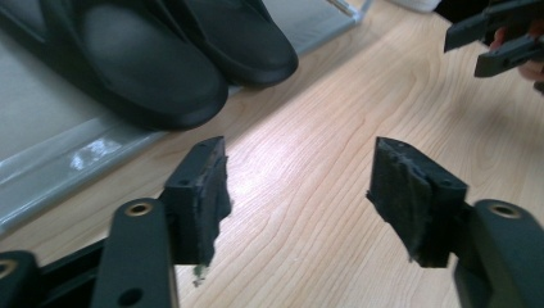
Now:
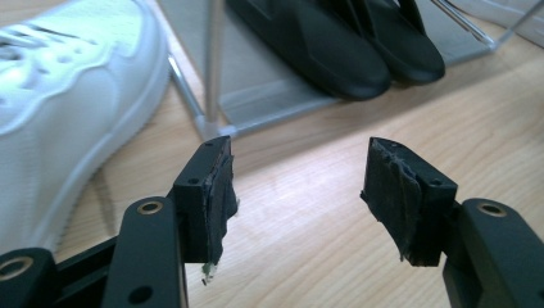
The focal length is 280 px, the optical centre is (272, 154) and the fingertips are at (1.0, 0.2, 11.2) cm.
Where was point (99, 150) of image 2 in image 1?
out of view
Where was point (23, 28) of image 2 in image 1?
out of view
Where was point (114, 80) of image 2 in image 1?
out of view
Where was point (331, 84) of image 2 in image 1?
[147, 117]
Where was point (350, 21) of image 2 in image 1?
[169, 23]
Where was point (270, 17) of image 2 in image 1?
[43, 39]
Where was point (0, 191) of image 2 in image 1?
out of view
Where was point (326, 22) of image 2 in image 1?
[136, 29]
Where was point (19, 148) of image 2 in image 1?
out of view
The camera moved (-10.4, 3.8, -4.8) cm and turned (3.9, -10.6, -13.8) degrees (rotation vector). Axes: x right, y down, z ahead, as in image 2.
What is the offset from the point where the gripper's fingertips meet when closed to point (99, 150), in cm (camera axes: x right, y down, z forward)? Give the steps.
In image 1: out of view, so can't triangulate
Depth by eye ≈ 18.0 cm
Right of the camera = (x - centre x) × depth / focal length = (99 - 272) × 18.0 / 280 = -11.1 cm
Down from the camera = (y - centre y) × depth / focal length = (150 - 154) × 18.0 / 280 = -0.3 cm
Offset = (right, down, depth) - fingertips = (-11.1, -0.3, 18.0) - (1.0, 0.2, 11.2) = (-12.1, -0.5, 6.8) cm
Between the fingers? no
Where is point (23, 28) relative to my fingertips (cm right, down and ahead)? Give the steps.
In image 1: out of view, so can't triangulate
Depth by eye ≈ 16.3 cm
Right of the camera = (x - centre x) × depth / focal length = (23 - 272) × 16.3 / 280 = -14.5 cm
Down from the camera = (y - centre y) × depth / focal length = (28 - 154) × 16.3 / 280 = -7.3 cm
Offset = (right, down, depth) - fingertips = (-14.5, -7.3, 16.3) - (1.0, 0.2, 11.2) = (-15.5, -7.5, 5.1) cm
Between the fingers? no
